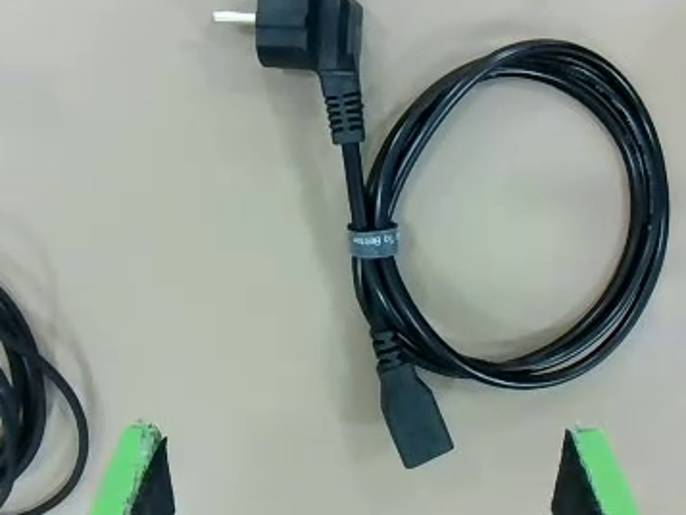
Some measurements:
Query: closer one? the spot at (304, 335) / the spot at (352, 16)
Result: spot at (352, 16)
Query: How far back from the lens is the spot at (35, 58) (m)? Number only.
Result: 0.248
Query: Find out if the spot at (531, 223) is farther than 0.7 m from the camera
Return a boolean.
Result: false
Query: Quick check: how far is the spot at (304, 335) from the spot at (352, 16) (m)? Number only.
Result: 0.132
Query: Is the spot at (218, 164) more than 0.5 m from where the picture was taken? Return a boolean.
Result: false
Query: Camera-to-spot at (91, 185) range (m)? Number only.
Result: 0.264
Query: Looking at this photo, what's the depth of the spot at (100, 135) (m)? Number only.
Result: 0.260
Query: Taking depth into account, what's the distance between the spot at (100, 135) and the spot at (35, 58) (m)? Number only.
Result: 0.042
